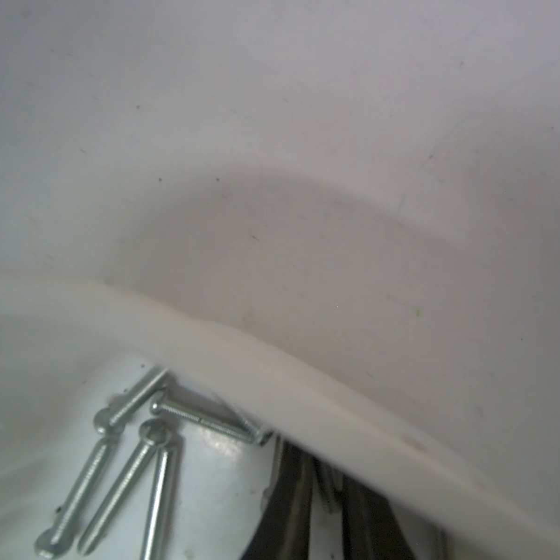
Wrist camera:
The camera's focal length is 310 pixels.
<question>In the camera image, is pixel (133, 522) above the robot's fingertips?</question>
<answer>no</answer>
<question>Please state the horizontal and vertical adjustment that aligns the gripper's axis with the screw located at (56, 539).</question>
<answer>left by 81 mm / down by 22 mm</answer>
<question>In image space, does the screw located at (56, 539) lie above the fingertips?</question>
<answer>no</answer>
